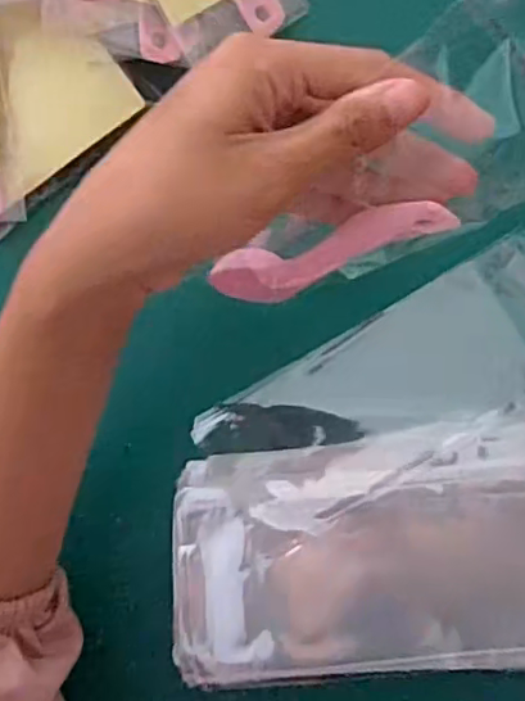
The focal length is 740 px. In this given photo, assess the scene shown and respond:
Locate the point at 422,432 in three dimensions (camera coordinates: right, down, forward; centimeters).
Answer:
(7.4, 3.7, 33.7)

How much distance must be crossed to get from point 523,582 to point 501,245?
149 mm

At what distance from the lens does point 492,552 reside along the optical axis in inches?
12.51

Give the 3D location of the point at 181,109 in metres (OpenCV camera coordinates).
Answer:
(-0.023, -0.070, 0.211)

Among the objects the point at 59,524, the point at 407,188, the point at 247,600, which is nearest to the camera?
the point at 407,188

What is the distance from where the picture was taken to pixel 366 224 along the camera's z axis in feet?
0.867

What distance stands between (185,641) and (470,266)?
0.691ft

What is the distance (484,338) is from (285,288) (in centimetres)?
10.6

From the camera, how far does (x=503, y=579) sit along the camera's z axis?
316 millimetres

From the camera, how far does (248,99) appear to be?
21.2 centimetres

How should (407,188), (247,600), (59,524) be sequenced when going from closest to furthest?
(407,188) → (59,524) → (247,600)

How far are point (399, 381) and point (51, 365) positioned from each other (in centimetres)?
16.8

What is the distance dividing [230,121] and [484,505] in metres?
0.201

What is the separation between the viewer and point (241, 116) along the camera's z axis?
21.2cm

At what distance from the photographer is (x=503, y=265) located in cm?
33.9

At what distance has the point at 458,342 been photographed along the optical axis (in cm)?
34.2

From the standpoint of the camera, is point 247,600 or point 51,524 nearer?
point 51,524

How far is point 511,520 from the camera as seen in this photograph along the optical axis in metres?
0.316

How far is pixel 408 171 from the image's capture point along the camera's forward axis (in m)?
0.247

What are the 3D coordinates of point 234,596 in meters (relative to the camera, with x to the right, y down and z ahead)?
(-0.011, 0.104, 0.323)

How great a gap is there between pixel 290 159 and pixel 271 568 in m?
0.186

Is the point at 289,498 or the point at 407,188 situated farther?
the point at 289,498

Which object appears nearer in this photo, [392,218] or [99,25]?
[392,218]
